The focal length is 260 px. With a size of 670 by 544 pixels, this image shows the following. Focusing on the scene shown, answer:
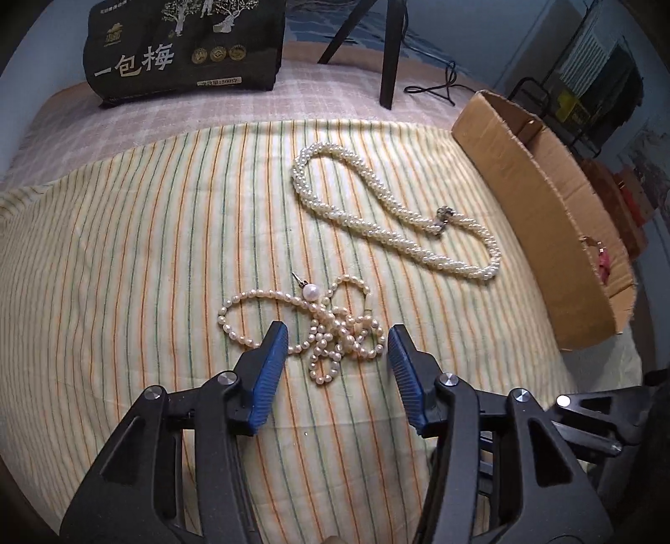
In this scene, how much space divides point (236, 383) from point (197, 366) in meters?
0.045

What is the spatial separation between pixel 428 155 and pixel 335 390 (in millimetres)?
200

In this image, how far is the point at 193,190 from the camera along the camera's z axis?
143 millimetres

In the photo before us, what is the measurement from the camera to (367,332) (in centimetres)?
12.9

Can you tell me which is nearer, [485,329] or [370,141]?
[485,329]

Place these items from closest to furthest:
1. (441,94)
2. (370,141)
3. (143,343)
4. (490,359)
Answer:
(143,343)
(490,359)
(370,141)
(441,94)

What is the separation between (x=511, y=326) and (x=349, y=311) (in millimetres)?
121

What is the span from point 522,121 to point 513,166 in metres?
0.155

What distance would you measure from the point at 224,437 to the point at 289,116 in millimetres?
226

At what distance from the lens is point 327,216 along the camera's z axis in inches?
6.06

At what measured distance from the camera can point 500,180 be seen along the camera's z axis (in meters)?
0.190

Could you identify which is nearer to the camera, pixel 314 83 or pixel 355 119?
pixel 355 119

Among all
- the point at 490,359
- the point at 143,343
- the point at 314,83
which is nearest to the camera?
the point at 143,343

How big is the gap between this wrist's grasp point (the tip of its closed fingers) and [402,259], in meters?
0.060

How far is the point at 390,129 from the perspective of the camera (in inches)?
8.01

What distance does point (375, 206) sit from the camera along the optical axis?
0.552ft

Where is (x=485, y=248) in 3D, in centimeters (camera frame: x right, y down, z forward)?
(11.5, -1.2, 17.5)

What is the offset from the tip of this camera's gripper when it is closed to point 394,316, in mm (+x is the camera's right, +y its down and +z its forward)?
(32, -6, 5)

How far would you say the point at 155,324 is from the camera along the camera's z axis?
0.347ft

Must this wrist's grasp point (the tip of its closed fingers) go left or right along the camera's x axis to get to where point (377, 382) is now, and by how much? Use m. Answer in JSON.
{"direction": "right", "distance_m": 0.021}

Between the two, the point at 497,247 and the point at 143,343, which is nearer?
the point at 143,343

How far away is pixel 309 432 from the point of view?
102 millimetres

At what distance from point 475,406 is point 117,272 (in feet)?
0.585

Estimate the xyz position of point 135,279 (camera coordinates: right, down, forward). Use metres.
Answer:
(-0.111, 0.008, 0.112)

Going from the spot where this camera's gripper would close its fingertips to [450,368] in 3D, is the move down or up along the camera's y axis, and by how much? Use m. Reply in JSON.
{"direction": "down", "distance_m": 0.025}

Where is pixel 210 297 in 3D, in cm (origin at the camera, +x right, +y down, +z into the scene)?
(-6.3, 1.7, 12.0)

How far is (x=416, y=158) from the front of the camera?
0.653 ft
